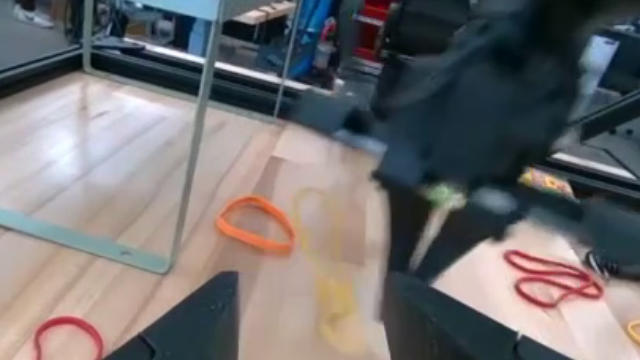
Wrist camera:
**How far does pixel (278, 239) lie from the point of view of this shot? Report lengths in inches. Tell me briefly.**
The depth is 13.7 inches.

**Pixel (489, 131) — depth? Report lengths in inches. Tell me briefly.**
Close to 8.5 inches.

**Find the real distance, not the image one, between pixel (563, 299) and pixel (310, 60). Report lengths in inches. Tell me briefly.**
My estimate is 131.0 inches.

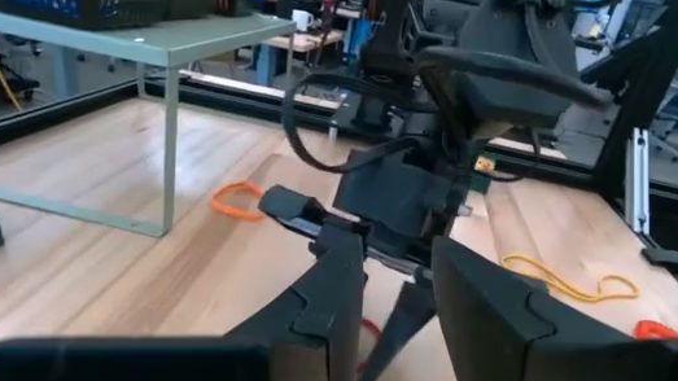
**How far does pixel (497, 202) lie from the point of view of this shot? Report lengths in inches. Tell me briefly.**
The depth is 20.5 inches.

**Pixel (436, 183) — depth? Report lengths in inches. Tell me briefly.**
Close to 8.2 inches.

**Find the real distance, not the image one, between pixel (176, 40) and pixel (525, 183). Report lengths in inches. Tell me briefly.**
My estimate is 19.4 inches.

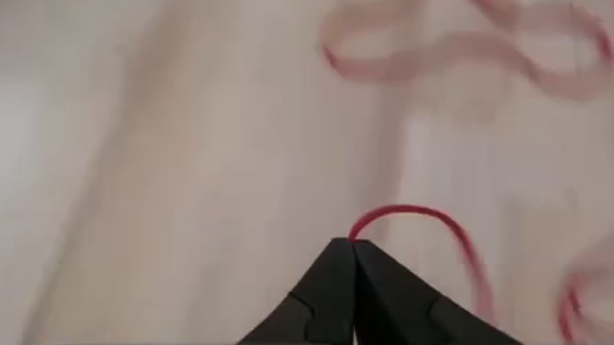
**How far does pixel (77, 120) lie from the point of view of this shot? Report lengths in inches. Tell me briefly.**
The depth is 8.7 inches.

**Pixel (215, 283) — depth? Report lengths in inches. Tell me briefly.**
Close to 7.2 inches.

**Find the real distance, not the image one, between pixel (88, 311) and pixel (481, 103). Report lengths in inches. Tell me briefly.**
My estimate is 7.6 inches.

